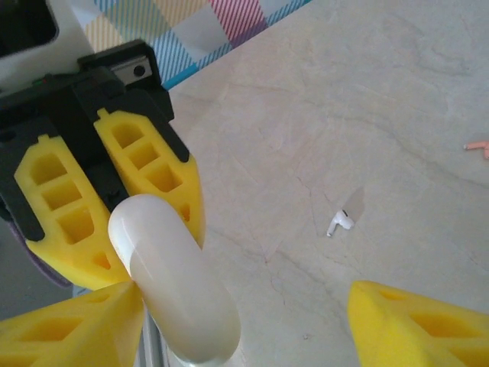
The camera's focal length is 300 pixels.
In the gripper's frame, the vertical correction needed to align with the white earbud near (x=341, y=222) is 10.8cm down.
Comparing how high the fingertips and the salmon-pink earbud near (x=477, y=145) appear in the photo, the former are lower.
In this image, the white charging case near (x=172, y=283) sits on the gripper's left.
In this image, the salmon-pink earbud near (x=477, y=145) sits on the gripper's right.
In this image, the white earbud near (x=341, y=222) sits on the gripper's right.
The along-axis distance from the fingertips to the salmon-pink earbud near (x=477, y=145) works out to 23.0cm.
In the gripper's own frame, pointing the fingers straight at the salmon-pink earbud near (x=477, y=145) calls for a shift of 24.4cm to the right and 2.8cm down.
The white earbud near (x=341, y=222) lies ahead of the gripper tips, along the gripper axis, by 20.6cm.
